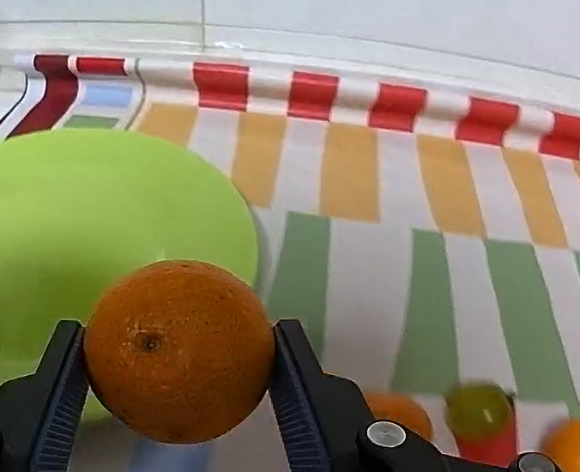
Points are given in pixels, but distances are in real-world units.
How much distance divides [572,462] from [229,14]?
364 millimetres

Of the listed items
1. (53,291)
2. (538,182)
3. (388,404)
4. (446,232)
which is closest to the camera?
(388,404)

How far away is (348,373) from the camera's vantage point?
246mm

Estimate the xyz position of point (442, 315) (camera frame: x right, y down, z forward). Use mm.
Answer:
(83, 43, 277)

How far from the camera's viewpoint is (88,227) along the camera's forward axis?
0.289 meters

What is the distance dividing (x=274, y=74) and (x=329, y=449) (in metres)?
0.339

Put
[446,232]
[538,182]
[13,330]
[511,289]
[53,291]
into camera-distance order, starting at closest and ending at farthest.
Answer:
[13,330] < [53,291] < [511,289] < [446,232] < [538,182]

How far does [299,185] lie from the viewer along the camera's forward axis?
0.344 metres

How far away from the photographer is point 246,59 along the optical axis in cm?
38.5

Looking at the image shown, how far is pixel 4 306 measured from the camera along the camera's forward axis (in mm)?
241

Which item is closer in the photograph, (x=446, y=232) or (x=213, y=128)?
(x=446, y=232)

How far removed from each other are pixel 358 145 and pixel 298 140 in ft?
0.147

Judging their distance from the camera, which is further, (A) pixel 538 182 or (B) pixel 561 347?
(A) pixel 538 182

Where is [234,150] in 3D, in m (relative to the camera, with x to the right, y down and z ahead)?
(-0.038, -0.060, 0.367)

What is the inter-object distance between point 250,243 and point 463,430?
142 millimetres

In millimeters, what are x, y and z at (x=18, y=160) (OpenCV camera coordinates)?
(-177, -48, 312)

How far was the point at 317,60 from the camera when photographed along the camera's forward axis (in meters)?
0.389

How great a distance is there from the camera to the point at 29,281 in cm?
25.6

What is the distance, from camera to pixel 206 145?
1.209 feet

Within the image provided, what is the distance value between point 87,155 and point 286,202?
135mm

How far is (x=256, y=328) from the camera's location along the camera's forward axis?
10.6cm

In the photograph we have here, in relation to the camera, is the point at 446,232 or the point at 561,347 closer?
the point at 561,347

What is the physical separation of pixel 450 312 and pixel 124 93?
0.299 metres
